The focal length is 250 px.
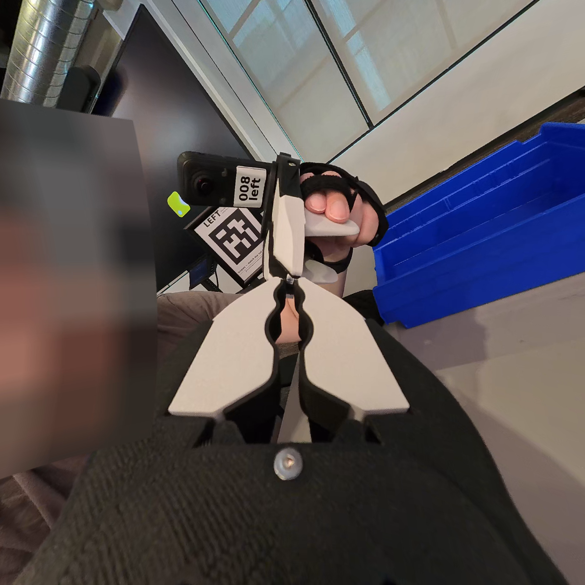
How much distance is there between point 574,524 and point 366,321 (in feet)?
0.747

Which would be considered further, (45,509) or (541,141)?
(541,141)

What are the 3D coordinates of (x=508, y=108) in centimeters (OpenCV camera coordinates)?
(181.3, -154.4, 206.1)

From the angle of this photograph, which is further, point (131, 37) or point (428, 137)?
point (428, 137)

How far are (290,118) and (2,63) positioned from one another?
2570mm

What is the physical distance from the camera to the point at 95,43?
2308 millimetres

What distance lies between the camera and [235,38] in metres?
2.201

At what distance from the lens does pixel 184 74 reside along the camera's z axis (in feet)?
3.787

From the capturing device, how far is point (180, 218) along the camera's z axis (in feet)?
5.215

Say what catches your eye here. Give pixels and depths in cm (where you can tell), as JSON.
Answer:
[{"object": "blue bin", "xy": [474, 237]}, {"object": "small metal bolt", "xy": [290, 281]}, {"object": "grey table", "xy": [506, 380], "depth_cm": 24.9}]

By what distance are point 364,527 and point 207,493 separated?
1.13 inches

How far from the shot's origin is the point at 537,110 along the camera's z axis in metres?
2.036

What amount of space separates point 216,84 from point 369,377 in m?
2.852

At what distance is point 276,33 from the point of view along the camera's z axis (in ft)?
6.976

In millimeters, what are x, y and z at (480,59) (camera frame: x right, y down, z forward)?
(1488, -1845, 1944)

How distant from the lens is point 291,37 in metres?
2.127

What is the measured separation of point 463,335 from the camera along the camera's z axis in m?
0.311

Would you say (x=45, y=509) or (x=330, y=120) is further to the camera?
(x=330, y=120)
